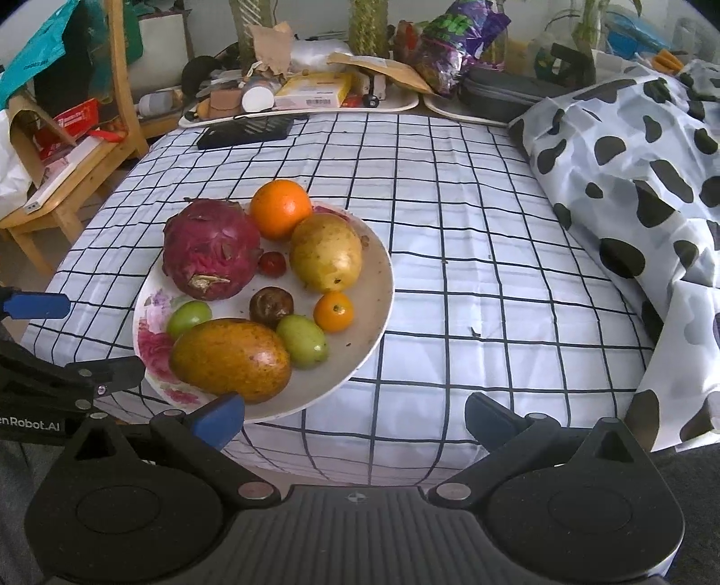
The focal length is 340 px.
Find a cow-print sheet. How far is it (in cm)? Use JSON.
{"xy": [623, 155], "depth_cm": 27.9}
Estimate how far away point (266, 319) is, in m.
0.227
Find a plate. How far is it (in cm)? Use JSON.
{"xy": [371, 295], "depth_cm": 23.6}
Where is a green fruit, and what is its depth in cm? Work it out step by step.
Position in the image: (303, 340)
Opposite edges: (290, 314), (316, 364)
Span in the image = sqrt((316 - 290)^2 + (364 - 314)^2) = 56 px
Real span: about 3.6 cm
Depth = focal length * real span / span in the image = 340 * 3.6 / 56 = 21.9 cm
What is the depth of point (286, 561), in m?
0.039
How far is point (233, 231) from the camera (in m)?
0.217
